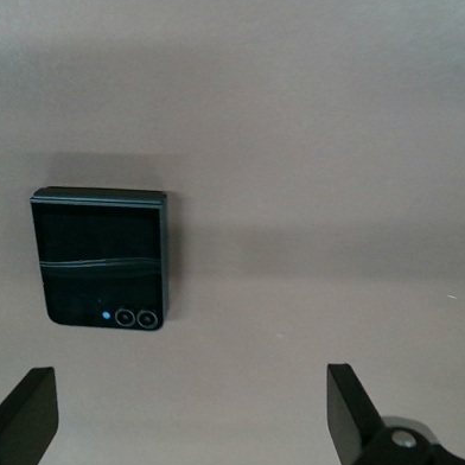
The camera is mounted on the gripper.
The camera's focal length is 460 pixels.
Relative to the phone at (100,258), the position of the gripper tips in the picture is lower.
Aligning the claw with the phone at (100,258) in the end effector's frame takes 56 millimetres to the left and 21 millimetres up.
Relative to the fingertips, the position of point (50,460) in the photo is lower.
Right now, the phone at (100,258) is 111 millimetres from the gripper tips.
